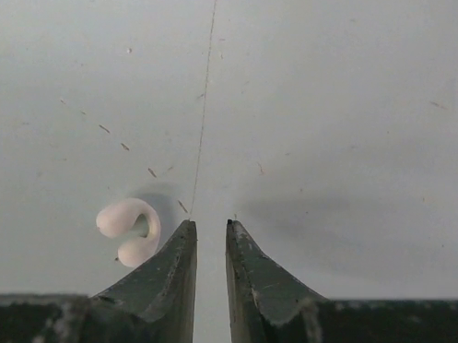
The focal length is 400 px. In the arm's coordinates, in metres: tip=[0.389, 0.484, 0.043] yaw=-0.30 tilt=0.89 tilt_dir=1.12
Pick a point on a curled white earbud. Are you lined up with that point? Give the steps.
Curled white earbud: at (118, 216)
Where the gripper would land if lowered straight down: (202, 223)
Error right in the picture ≈ -0.035 m
Error up in the picture ≈ 0.005 m
Picture right, in the arm's axes = (cos(yaw), sin(yaw)) = (cos(-0.30), sin(-0.30)) = (0.955, -0.296)
Picture up, in the arm's axes = (-sin(yaw), cos(yaw)) = (0.296, 0.955)
Move = error right * picture right + error up * picture up = -0.035 * (0.955, -0.296) + 0.005 * (0.296, 0.955) = (-0.032, 0.015) m
Goal = tip + move = (0.389, 0.484) + (-0.032, 0.015) = (0.357, 0.499) m
Length of the move = sqrt((-0.032)^2 + 0.015^2) = 0.035 m
Lined up (within 0.02 m)? 0.035 >= 0.02, so no
